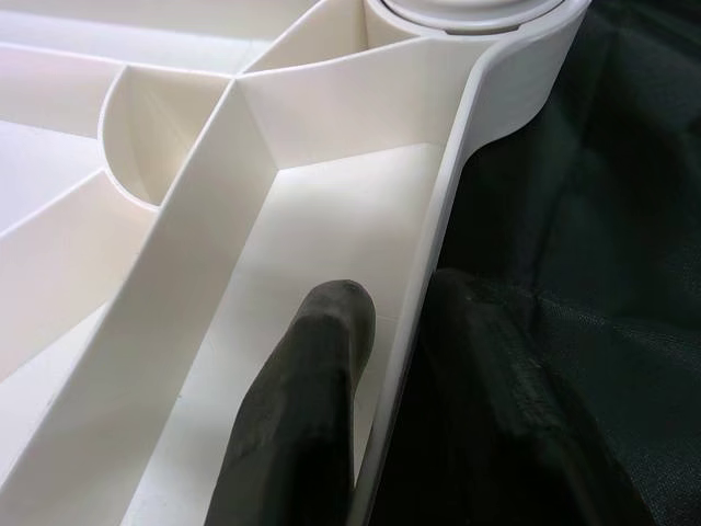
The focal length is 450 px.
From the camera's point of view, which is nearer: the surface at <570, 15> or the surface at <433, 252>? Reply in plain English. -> The surface at <433, 252>, by the look of it.
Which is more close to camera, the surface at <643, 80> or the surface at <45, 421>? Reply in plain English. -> The surface at <45, 421> is closer to the camera.
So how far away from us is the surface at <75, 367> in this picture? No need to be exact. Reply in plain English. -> Approximately 0.09m.
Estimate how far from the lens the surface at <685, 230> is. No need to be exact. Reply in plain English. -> Around 0.11m.
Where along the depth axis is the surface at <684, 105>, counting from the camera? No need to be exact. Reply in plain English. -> Close to 0.13m.
